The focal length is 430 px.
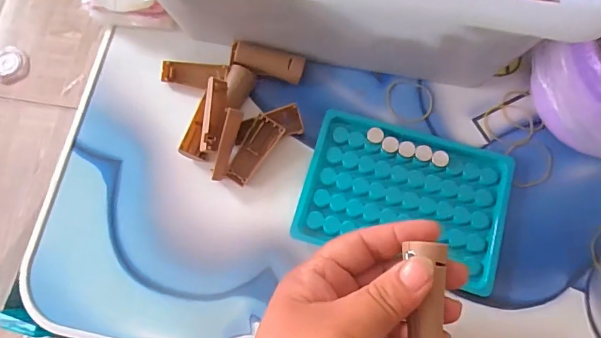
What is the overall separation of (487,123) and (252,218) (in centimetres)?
17.9

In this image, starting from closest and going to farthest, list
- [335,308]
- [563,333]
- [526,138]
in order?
1. [335,308]
2. [563,333]
3. [526,138]

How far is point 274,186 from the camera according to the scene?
0.296 meters

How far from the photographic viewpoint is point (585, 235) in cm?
28.0

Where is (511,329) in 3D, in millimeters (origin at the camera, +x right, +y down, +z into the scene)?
(135, 103, 273)

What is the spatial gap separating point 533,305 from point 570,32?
0.170 metres

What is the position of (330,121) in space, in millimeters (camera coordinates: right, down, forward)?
(21, -33, 299)

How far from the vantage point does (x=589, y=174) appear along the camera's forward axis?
0.952 ft

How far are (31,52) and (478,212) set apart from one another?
42.11 inches

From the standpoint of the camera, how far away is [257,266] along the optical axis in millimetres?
283

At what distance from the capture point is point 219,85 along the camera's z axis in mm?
289

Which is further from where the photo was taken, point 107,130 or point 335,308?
point 107,130

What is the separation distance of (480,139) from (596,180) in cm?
8.0

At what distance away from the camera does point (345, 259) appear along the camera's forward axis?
0.738 feet

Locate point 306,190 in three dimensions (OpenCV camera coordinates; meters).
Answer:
(0.004, 0.015, 0.289)

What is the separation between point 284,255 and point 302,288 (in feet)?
0.231

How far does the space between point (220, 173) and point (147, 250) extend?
2.82 inches

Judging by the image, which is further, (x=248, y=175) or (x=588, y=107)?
(x=248, y=175)

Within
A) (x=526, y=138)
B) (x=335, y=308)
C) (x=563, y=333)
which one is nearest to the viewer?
(x=335, y=308)

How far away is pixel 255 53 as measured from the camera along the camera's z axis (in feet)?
1.002

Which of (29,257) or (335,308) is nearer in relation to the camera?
(335,308)

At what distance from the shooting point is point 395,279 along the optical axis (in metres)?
0.203

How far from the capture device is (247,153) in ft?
0.958
